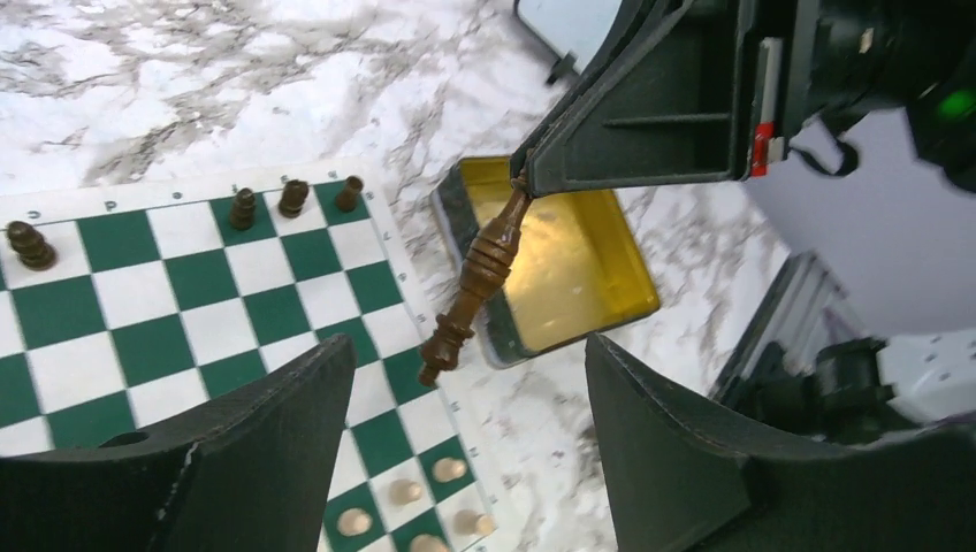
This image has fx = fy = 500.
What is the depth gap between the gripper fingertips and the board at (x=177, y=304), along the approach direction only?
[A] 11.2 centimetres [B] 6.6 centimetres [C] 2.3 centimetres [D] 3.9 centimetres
[A]
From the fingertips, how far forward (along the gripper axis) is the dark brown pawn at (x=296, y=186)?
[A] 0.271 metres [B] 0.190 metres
[B]
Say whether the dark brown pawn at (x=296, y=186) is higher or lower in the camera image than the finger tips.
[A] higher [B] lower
[A]
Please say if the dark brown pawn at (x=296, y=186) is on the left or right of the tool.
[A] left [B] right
[A]
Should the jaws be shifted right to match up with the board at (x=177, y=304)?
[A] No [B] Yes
[A]
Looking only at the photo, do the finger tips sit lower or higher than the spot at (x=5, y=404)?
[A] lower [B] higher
[B]
